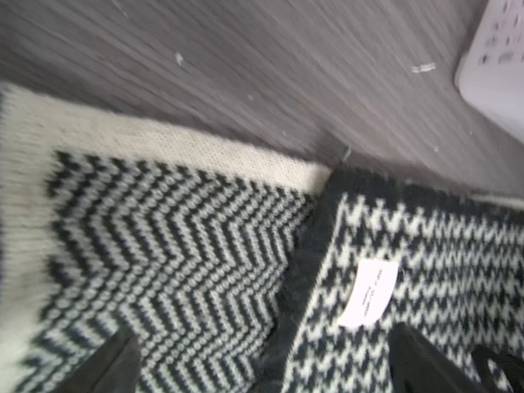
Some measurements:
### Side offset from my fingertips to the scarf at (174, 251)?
0.040 m left

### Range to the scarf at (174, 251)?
0.146 m

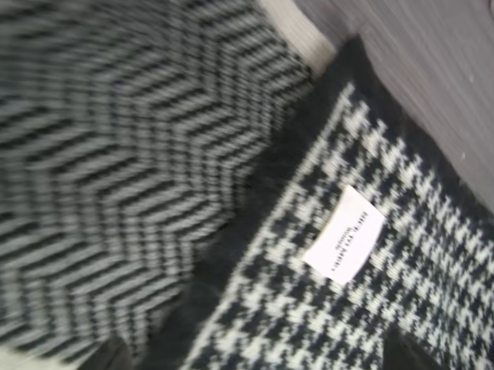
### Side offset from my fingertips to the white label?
0.057 m right

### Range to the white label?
0.192 m

